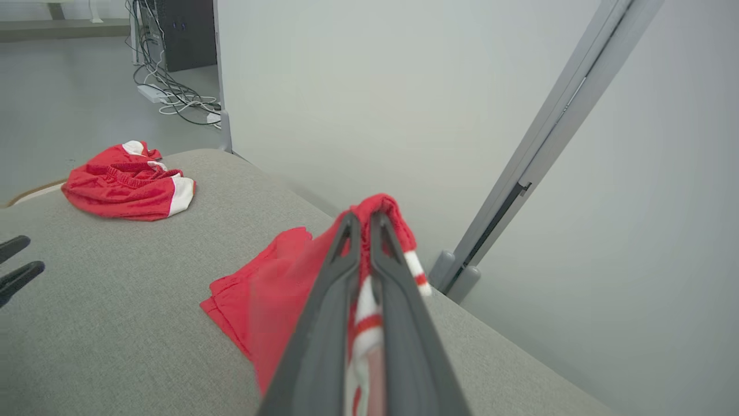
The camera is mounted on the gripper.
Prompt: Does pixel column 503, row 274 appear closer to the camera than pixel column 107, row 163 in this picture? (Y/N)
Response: N.

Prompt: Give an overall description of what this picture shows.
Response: A dark gripper reaches over a grey surface and holds a piece of red and white fabric. Another crumpled red and white cloth lies farther back on the surface. Pale panels stand on the right, and a tangle of cables is visible in the background.

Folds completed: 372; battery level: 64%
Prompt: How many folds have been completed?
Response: 372 folds

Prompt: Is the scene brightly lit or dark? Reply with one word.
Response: Bright

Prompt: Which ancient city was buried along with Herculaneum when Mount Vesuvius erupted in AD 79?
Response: Pompeii was buried in that eruption.

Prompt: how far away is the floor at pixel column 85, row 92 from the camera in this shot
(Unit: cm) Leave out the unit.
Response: 141.4

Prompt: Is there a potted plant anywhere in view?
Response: No, there isn't.

